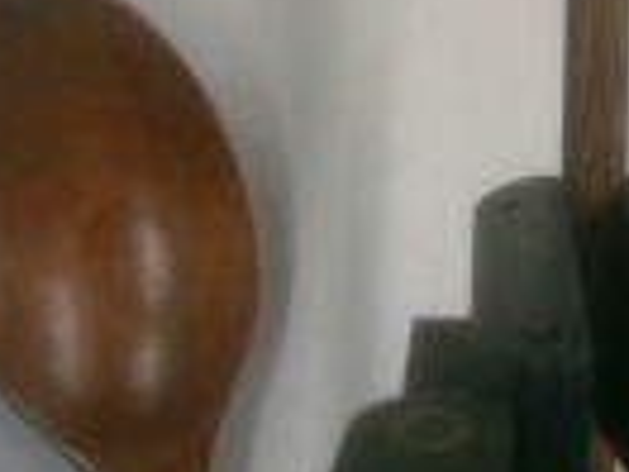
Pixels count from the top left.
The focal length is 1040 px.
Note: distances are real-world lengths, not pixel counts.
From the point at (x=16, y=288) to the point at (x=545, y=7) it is 9 cm.
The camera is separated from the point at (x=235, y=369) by 15 cm.
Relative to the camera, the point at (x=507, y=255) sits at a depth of 8 cm.
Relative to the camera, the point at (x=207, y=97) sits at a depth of 15 cm.
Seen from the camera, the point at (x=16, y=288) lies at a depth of 14 cm.
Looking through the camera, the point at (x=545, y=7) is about 16 cm away.
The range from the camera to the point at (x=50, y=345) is 14 cm.
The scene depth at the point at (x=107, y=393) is 15 cm.
